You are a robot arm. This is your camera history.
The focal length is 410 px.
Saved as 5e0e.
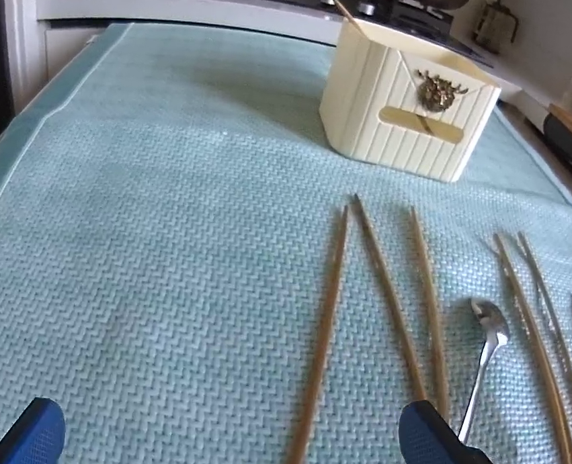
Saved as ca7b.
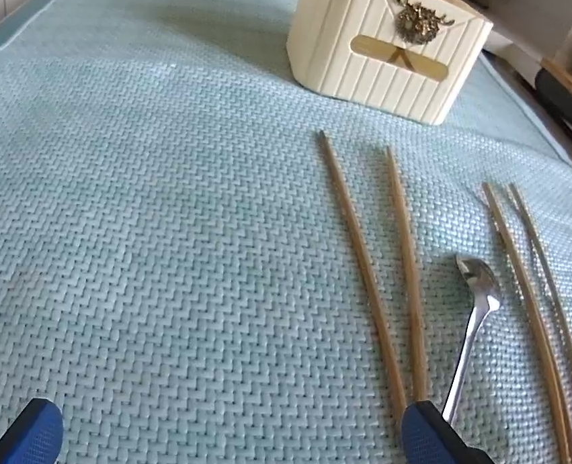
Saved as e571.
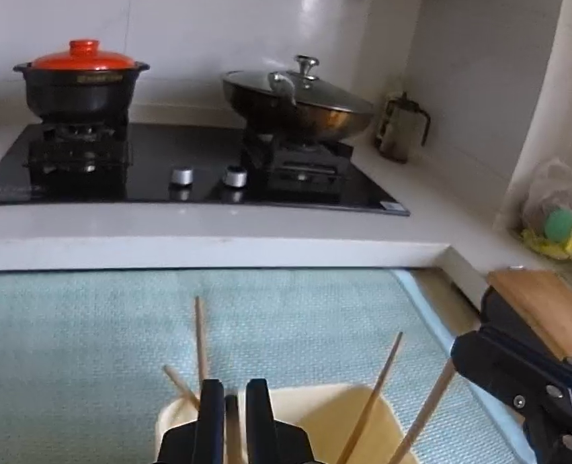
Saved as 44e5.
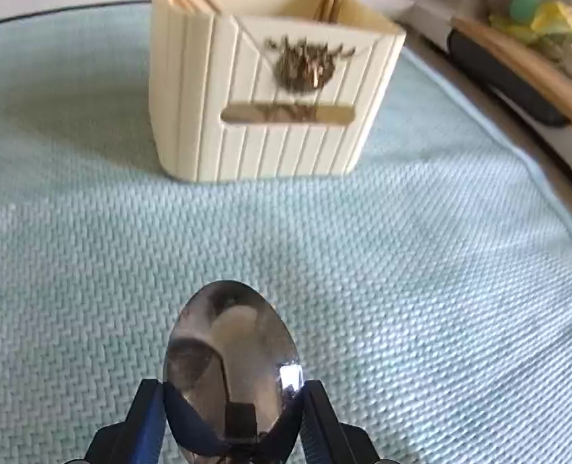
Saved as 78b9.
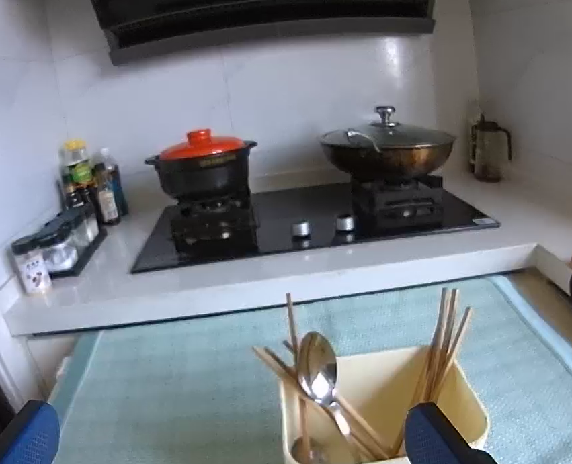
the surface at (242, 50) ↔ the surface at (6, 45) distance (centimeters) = 63
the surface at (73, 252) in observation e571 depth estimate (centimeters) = 48
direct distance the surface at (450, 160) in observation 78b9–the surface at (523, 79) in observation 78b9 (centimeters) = 38
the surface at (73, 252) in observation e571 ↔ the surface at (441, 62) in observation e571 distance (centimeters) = 102
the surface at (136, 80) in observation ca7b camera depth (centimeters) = 31
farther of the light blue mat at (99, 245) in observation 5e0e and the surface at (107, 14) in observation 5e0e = surface at (107, 14) in observation 5e0e
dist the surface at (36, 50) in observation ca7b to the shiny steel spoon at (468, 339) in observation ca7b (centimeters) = 42
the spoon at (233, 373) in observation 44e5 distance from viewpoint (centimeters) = 11
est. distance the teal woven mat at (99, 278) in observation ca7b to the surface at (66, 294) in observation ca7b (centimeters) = 2
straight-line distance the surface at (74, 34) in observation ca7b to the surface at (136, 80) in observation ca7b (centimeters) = 14
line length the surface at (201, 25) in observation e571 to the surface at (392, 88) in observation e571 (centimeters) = 58
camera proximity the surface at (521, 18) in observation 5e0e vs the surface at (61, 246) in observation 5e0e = surface at (61, 246) in observation 5e0e
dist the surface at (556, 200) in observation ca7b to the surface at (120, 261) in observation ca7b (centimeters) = 45
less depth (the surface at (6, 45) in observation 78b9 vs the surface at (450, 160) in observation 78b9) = surface at (6, 45) in observation 78b9
